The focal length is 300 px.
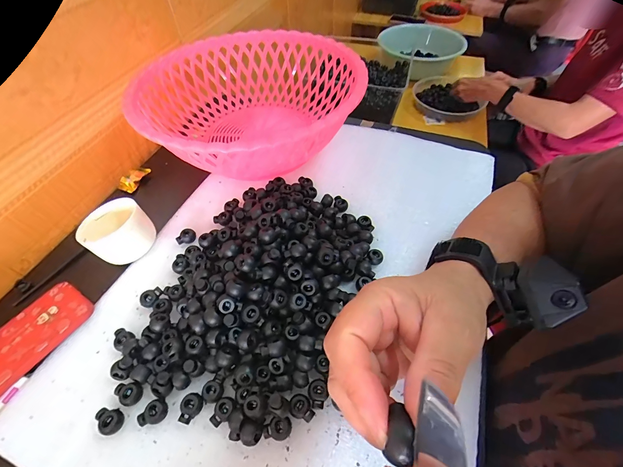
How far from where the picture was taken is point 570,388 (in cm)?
20.7

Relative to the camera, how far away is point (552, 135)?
30.87 inches

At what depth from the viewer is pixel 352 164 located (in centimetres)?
42.7

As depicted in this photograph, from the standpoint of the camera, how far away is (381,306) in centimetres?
15.2

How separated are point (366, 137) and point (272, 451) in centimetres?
40.4

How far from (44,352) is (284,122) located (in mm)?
421

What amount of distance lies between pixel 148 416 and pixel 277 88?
1.602 ft

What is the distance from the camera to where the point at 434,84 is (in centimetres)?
105.7

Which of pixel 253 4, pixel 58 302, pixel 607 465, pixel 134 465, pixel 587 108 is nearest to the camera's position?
pixel 607 465

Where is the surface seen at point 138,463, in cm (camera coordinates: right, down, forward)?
(-13.5, 18.0, 23.5)

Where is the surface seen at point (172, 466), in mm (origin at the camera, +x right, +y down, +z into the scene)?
(-108, 181, 233)

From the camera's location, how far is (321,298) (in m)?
0.292

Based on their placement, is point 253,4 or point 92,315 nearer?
point 92,315

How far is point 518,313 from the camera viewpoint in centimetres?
20.1

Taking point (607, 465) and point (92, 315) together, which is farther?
point (92, 315)

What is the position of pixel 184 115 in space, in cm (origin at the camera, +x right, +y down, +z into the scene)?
(-19.7, -18.4, 46.8)

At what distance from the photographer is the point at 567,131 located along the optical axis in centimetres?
72.8

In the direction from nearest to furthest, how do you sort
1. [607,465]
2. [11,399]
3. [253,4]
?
[607,465], [11,399], [253,4]

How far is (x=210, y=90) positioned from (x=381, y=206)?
0.347 metres

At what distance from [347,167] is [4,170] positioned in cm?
38.6

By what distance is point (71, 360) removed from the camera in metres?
0.280

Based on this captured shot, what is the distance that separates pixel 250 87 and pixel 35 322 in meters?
0.441

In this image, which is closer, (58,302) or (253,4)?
(58,302)
